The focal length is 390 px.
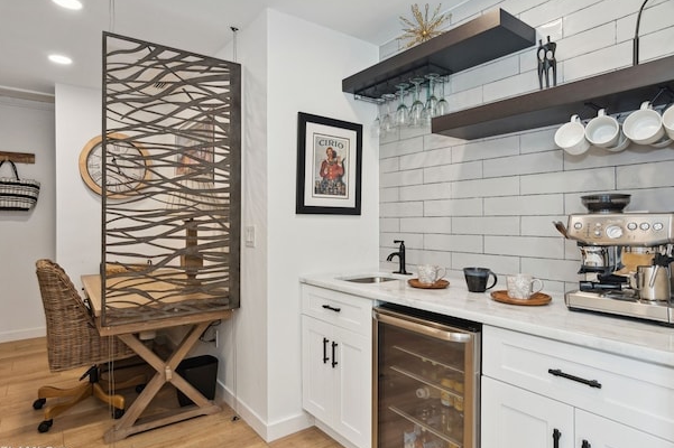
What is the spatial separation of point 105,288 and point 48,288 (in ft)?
1.44

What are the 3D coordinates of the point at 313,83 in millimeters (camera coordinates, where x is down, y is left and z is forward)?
(-882, 148, 2471)

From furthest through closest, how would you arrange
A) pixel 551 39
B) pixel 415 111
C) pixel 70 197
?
pixel 70 197, pixel 415 111, pixel 551 39

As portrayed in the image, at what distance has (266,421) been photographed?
228cm

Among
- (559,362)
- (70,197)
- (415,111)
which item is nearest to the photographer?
(559,362)

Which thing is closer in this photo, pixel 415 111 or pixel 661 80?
pixel 661 80

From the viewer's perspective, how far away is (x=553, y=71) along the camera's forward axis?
181 centimetres

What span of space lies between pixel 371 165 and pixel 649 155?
158 centimetres

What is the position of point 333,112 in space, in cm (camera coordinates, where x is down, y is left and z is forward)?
(-73, 2, 257)

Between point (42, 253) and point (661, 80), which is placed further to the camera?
point (42, 253)

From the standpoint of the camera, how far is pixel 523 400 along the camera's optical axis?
132 centimetres

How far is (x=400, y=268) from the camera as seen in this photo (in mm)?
2541

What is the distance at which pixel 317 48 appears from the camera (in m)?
2.49

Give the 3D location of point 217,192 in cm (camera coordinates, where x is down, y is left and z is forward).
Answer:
(-20, 75, 245)

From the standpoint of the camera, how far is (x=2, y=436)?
2285mm

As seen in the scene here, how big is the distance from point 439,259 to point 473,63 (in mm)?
1133

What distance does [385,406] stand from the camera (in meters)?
1.86

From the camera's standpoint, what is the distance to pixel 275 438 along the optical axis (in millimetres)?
2278

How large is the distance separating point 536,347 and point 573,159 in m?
0.96

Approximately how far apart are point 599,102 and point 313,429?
225 cm

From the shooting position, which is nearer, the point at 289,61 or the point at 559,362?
the point at 559,362

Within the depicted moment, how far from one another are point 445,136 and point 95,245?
349 cm

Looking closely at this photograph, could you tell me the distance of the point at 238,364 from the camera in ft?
8.58
